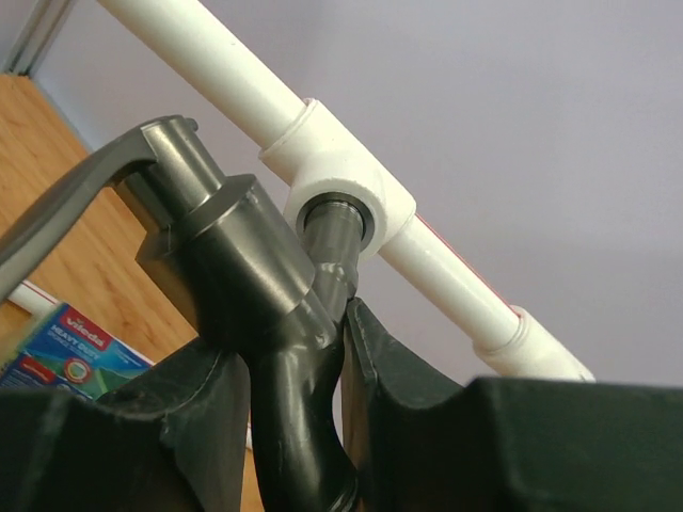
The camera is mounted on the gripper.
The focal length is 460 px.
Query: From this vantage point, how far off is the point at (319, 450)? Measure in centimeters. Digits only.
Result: 9
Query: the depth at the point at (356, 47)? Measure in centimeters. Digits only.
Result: 57
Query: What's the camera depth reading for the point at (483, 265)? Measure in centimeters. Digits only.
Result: 60
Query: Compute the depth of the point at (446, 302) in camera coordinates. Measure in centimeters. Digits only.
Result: 22
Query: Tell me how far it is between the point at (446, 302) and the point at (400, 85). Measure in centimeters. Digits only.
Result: 42
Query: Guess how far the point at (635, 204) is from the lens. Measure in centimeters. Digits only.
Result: 54
